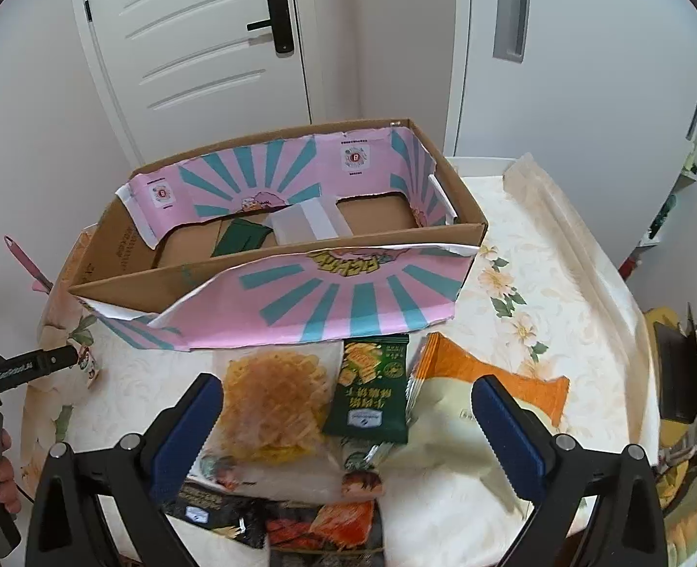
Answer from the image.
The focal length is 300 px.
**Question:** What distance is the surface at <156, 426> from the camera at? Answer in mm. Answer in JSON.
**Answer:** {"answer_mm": 66}

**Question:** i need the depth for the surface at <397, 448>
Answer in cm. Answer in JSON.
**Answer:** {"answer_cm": 15.8}

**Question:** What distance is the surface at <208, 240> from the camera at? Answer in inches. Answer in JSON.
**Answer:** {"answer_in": 12.2}

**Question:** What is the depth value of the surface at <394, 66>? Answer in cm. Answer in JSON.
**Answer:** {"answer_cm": 47.3}

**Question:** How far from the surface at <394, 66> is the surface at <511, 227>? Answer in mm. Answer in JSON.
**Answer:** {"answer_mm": 412}

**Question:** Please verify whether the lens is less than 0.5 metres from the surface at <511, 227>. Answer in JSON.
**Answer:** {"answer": true}

